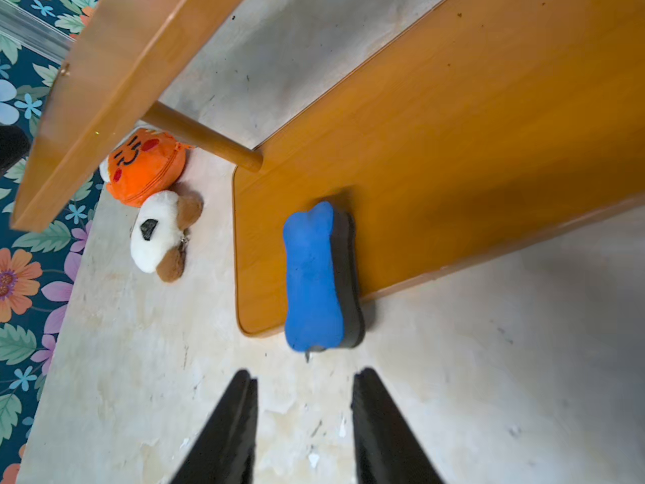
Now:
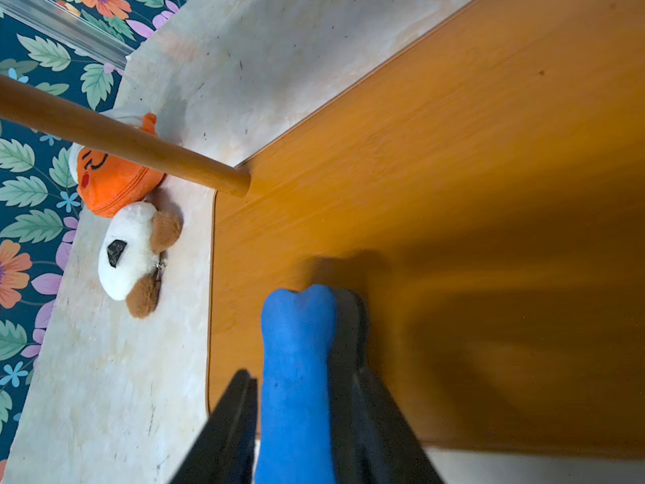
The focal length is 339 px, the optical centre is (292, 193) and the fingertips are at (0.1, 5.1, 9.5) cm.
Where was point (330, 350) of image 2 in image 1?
[332, 238]
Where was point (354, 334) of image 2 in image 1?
[346, 231]
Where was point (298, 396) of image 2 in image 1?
[312, 269]
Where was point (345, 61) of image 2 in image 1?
[331, 67]
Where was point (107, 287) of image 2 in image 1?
[140, 260]
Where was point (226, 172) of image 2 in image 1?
[246, 149]
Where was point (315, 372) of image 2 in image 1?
[322, 253]
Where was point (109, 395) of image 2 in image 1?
[140, 355]
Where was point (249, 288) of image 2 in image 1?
[268, 232]
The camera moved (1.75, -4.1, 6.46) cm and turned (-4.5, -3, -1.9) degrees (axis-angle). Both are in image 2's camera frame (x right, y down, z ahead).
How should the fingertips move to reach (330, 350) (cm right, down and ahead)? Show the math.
Match in image 1: (332, 238)
Lens distortion: small
Corrected for the turn = (332, 238) rotated by (4.5, 3, 1.9) degrees = (349, 213)
Shift in y = 213 - 350 = -137 px
Pixels from centre = 213 - 193 = 20 px
Depth = (focal length · move down - pixels from centre · move ahead) / shift = (339 · (-4.1) - 20 · 6.46) / (-137) = (-1389.9 - 129.2) / (-137) = -1519.1 / (-137) = 11.1 cm
Right of the camera ≈ 1.2 cm
Down from the camera ≈ 4.8 cm
Offset = (right, down, depth) - fingertips = (1.2, 4.8, 11.1) - (0.1, 5.1, 9.5) = (1.1, -0.3, 1.6) cm
Between the fingers? no
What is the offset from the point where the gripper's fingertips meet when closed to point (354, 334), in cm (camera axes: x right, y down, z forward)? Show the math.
Match in image 1: (346, 231)
Lens distortion: small
Corrected for the turn = (346, 231) rotated by (4.5, 3, 1.9) degrees = (363, 207)
Shift in y = 207 - 334 = -127 px
Pixels from centre = 207 - 193 = 14 px
Depth = (focal length · move down - pixels from centre · move ahead) / shift = (339 · (-4.1) - 14 · 6.46) / (-127) = (-1389.9 - 90.44) / (-127) = -1480.34 / (-127) = 11.7 cm
Right of the camera ≈ 2.1 cm
Down from the camera ≈ 4.5 cm
Offset = (right, down, depth) - fingertips = (2.1, 4.5, 11.7) - (0.1, 5.1, 9.5) = (2.0, -0.6, 2.2) cm
Between the fingers? no
